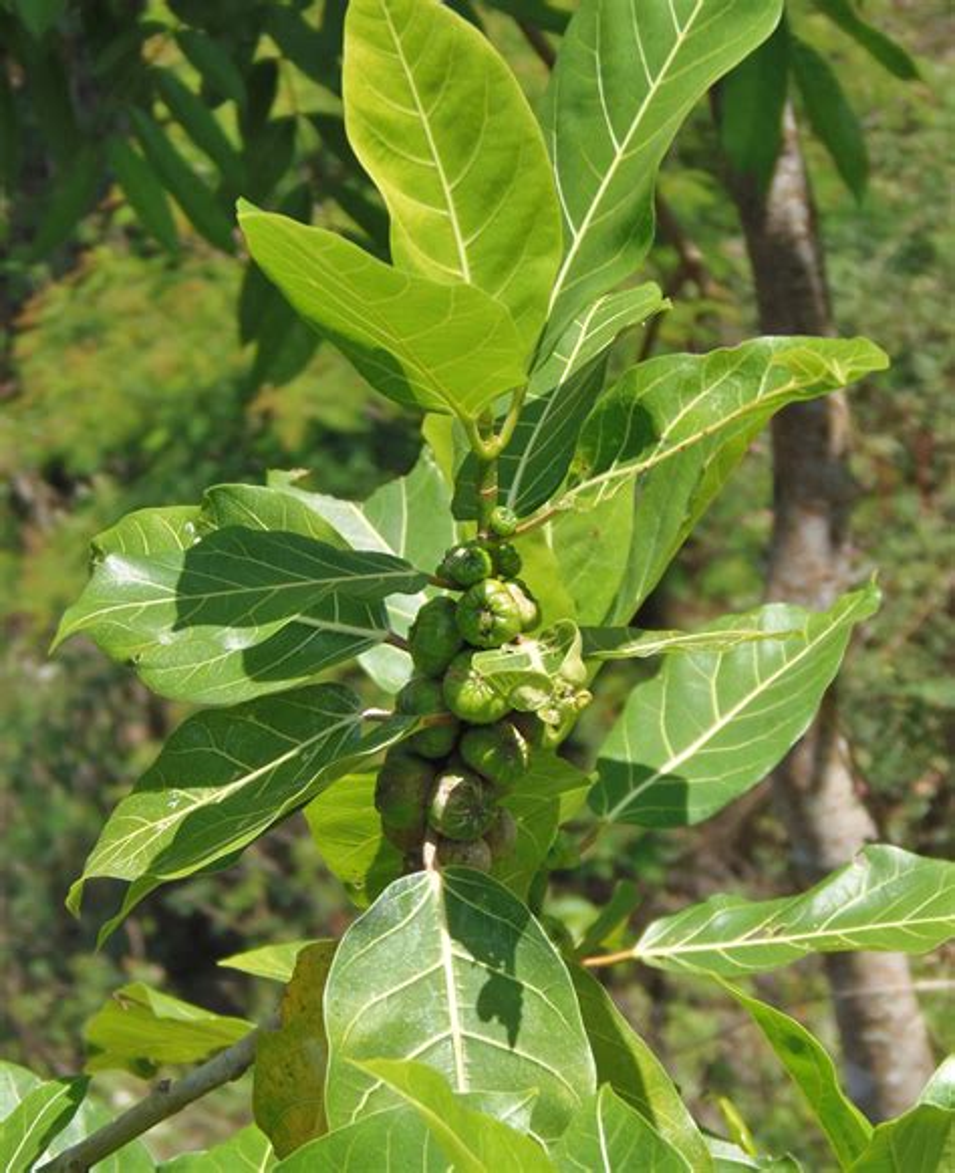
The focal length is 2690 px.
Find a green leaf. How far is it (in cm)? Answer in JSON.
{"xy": [224, 587], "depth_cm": 82.1}
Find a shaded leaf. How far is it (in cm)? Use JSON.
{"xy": [391, 317], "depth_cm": 74.5}
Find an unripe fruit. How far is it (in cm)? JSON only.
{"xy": [403, 791], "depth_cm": 80.9}
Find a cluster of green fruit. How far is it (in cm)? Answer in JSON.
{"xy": [464, 710], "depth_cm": 78.4}
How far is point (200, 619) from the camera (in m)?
0.82
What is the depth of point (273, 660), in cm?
83.8
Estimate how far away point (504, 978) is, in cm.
78.9
